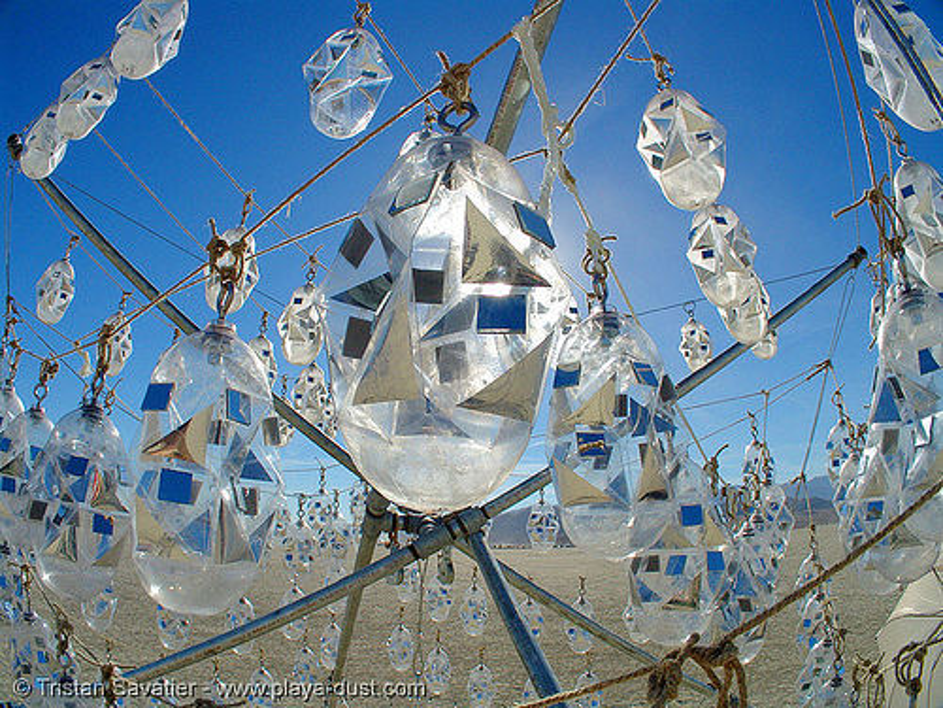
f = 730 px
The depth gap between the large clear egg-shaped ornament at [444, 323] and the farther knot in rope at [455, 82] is 152 millimetres.
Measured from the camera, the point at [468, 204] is 513 millimetres away.
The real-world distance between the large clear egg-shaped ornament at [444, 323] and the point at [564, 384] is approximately 231 millimetres.
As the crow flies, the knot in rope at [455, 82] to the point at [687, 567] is 549 millimetres.
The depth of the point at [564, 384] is 693 millimetres.
